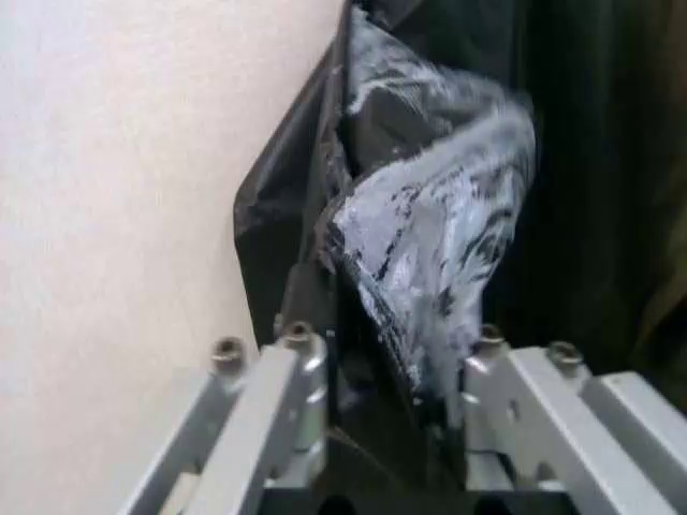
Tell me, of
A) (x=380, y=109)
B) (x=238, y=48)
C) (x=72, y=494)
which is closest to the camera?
(x=380, y=109)

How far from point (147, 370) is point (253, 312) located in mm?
88

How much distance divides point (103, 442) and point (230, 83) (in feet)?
0.725

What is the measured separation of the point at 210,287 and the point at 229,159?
0.065 m

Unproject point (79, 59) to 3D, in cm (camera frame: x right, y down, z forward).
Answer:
(-12.0, -6.9, 15.7)

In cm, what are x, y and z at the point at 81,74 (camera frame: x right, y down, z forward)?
(-12.2, -6.5, 15.9)

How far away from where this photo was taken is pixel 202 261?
0.211m

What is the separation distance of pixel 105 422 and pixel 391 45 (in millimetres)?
266

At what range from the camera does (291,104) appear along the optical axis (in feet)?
0.610

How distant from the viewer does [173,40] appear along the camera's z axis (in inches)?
6.37

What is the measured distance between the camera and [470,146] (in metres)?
0.123

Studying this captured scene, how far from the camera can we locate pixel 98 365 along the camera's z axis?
22.6 cm

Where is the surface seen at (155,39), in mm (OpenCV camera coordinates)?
(-87, -77, 160)

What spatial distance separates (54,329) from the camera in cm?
20.9

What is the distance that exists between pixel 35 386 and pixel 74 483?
0.260ft

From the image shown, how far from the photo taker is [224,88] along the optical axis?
6.89 inches

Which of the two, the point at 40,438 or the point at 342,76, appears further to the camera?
the point at 40,438

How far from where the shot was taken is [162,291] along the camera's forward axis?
214mm

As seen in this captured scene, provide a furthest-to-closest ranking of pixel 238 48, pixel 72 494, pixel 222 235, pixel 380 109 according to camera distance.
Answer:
pixel 72 494
pixel 222 235
pixel 238 48
pixel 380 109

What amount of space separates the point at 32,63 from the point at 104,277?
88 mm

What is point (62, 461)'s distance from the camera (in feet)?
0.831

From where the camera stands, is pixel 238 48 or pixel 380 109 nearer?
pixel 380 109

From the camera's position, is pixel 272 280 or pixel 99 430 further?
pixel 99 430
